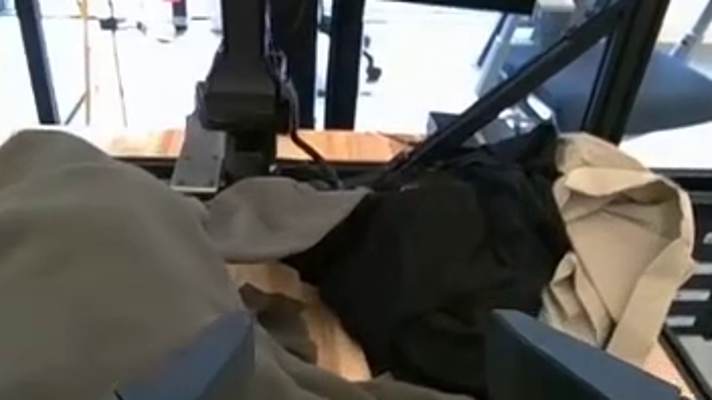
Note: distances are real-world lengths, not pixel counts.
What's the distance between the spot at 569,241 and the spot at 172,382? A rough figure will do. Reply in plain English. It comes to 48 cm.
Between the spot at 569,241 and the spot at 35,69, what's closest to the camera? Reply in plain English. Should be the spot at 569,241.
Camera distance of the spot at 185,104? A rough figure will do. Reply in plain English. It's roughly 269 cm from the lens.
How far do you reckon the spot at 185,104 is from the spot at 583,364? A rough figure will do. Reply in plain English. Approximately 275 cm.
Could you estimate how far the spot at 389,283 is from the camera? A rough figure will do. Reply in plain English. About 54 cm.
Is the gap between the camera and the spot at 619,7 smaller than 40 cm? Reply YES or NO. NO
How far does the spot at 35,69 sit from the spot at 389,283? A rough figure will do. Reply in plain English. That's roughly 202 cm.
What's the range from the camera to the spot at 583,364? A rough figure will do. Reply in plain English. I'd say 8 cm.
